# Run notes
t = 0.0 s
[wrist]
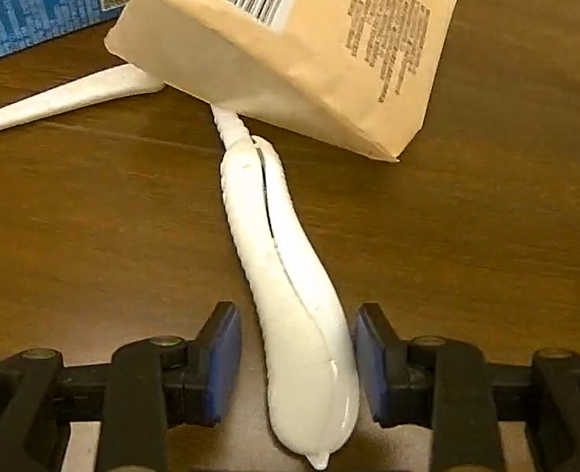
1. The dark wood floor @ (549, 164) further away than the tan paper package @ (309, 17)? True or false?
True.
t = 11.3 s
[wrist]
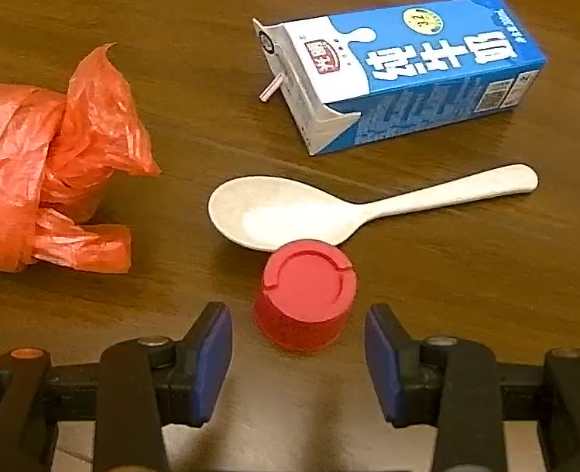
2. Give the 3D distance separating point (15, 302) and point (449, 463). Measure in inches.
7 inches.
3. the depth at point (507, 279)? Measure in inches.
9 inches.
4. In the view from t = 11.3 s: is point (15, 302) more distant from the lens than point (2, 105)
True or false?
True.
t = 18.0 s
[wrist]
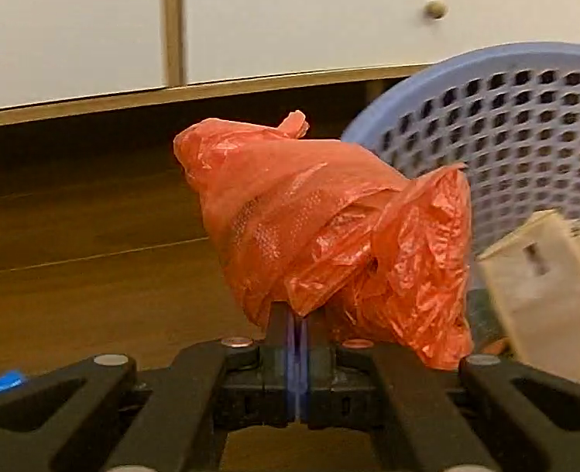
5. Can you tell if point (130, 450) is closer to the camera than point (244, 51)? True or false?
True.
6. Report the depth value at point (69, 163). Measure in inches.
27 inches.
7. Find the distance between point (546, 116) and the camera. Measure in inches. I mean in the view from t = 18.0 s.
13 inches.
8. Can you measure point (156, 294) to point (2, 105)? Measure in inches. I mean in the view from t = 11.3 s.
4 inches.
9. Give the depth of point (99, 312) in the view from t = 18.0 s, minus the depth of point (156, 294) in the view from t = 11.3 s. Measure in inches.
11 inches.
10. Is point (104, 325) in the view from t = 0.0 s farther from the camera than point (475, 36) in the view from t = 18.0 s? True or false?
False.
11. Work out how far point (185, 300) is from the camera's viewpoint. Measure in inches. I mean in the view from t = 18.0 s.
20 inches.
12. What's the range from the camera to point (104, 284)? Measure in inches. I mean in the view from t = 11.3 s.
8 inches.
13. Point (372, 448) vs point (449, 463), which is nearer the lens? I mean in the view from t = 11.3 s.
Point (449, 463).
